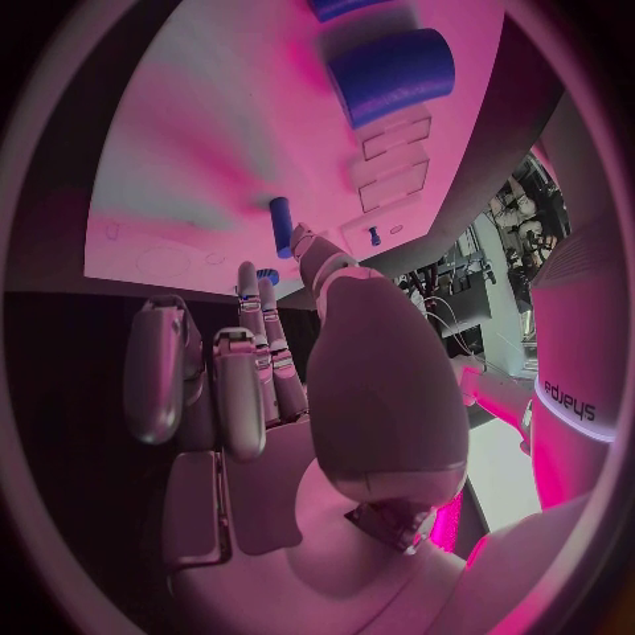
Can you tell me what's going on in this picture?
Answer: A robotic hand reaches toward blue pieces on a pale surface marked with outlines, all under pinkish light.
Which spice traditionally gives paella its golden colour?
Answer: Saffron
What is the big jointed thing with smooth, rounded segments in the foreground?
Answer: A robotic hand
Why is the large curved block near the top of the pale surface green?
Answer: That curved block is actually blue, not green.
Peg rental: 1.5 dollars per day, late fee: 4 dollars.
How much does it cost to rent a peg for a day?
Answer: Renting a peg costs 1.5 dollars per day.
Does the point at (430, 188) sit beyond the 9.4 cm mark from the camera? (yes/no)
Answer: yes
